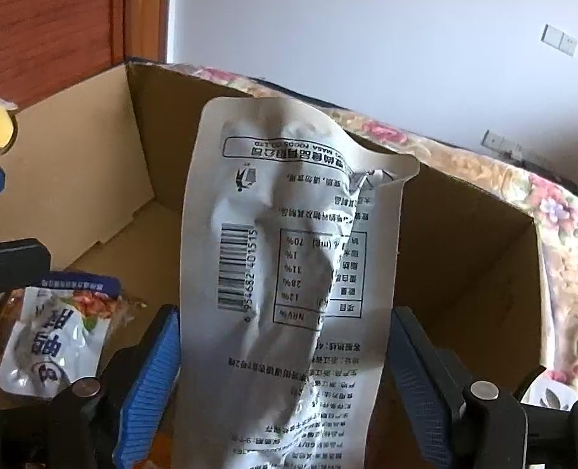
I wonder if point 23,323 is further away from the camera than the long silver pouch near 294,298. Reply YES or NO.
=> YES
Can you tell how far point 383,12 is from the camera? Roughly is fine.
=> about 151 cm
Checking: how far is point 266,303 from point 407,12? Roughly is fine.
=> about 177 cm
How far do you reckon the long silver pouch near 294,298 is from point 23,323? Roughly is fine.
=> about 18 cm
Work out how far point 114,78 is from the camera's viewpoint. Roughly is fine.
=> about 25 cm
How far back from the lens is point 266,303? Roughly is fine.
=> about 11 cm
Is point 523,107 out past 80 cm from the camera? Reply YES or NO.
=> YES
